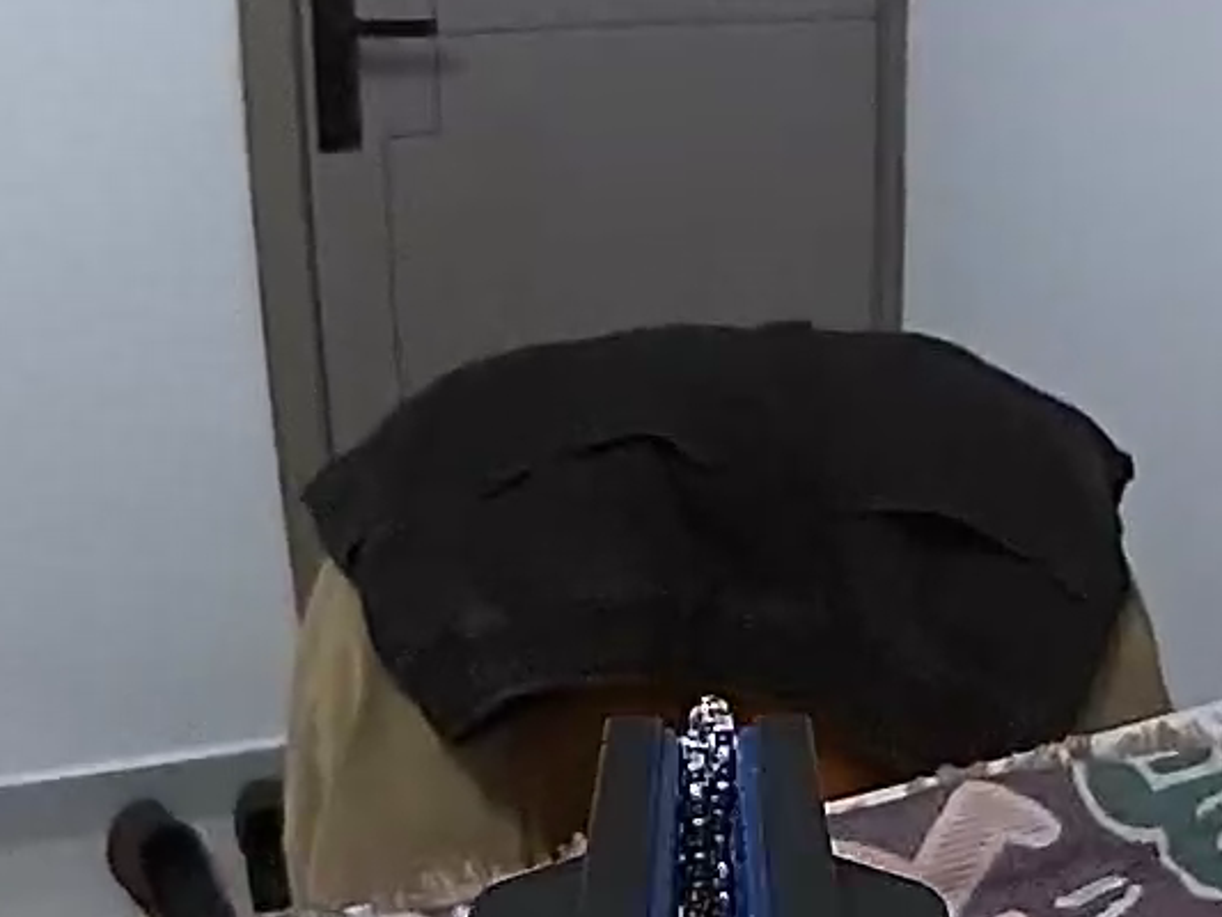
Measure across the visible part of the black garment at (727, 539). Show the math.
Physical size ≈ 48.1 cm
Endpoints: (314, 512), (1123, 565)
Apparent size = √((1123 - 314)² + (565 - 512)²) = 811 px
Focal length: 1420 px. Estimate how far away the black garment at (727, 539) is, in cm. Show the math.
Depth = focal length · physical size / apparent size = 1420 · 48.1 / 811 = 84.2 cm
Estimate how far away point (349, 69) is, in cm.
162.6
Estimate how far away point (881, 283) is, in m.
2.010
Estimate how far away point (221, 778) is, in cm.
182.0
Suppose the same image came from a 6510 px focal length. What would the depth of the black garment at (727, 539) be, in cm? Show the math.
Depth = focal length · physical size / apparent size = 6510 · 48.1 / 811 = 386.1 cm
